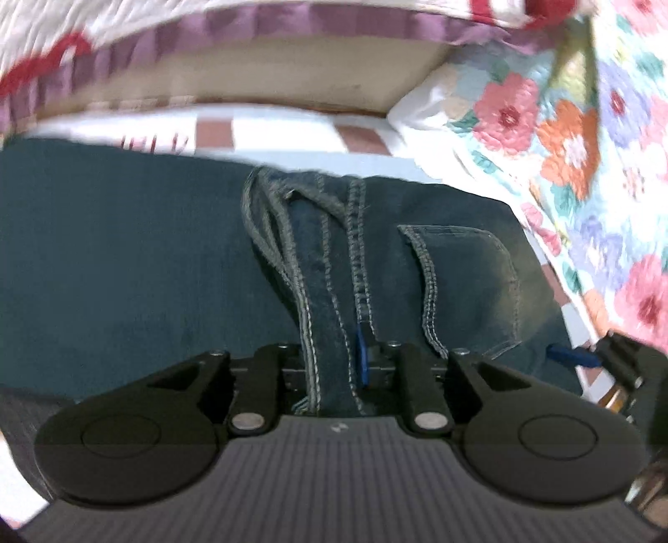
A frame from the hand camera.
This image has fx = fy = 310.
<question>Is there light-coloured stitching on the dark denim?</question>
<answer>Yes, the dark denim has light-coloured stitching.</answer>
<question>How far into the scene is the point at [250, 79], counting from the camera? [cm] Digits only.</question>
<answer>35</answer>
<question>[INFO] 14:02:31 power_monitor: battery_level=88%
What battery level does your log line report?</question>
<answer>The log line reports a battery level of 88%.</answer>
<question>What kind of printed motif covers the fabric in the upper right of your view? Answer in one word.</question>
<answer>Flowers</answer>
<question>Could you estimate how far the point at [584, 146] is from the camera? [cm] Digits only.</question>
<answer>40</answer>
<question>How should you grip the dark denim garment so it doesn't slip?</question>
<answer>Pinch a thick fold firmly.</answer>
